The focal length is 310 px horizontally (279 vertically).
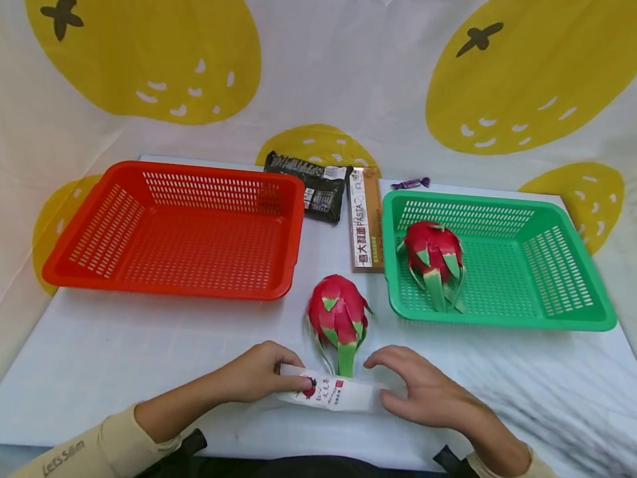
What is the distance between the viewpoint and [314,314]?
0.461 meters

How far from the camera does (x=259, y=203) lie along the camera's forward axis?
64.8cm

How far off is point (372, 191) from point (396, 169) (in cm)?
9.7

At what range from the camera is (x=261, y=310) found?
535 mm

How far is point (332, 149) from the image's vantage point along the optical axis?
26.84 inches

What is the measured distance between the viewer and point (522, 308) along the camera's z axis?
1.827ft

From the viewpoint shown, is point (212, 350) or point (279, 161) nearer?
point (212, 350)

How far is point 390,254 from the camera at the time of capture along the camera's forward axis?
1.592 ft

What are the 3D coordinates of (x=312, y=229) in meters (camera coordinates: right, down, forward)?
(-0.012, -0.023, 0.640)

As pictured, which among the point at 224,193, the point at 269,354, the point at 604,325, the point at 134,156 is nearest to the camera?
the point at 269,354

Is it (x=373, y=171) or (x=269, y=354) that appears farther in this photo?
(x=373, y=171)

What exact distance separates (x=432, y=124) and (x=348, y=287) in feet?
1.275

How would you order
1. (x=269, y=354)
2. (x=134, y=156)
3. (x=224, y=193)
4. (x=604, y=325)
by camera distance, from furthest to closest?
(x=134, y=156) > (x=224, y=193) > (x=604, y=325) > (x=269, y=354)

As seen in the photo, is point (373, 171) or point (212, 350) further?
point (373, 171)

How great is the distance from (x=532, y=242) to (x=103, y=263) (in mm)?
795

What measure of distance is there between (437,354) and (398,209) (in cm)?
29.2

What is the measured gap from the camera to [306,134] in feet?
2.164

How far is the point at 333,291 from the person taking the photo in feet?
1.522

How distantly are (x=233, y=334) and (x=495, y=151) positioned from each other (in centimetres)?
65.2

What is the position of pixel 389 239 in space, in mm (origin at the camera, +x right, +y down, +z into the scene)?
(116, 1, 497)

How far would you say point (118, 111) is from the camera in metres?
0.629

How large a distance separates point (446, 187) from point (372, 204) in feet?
0.732

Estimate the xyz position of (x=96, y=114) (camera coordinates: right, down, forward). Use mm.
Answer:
(-393, -246, 561)
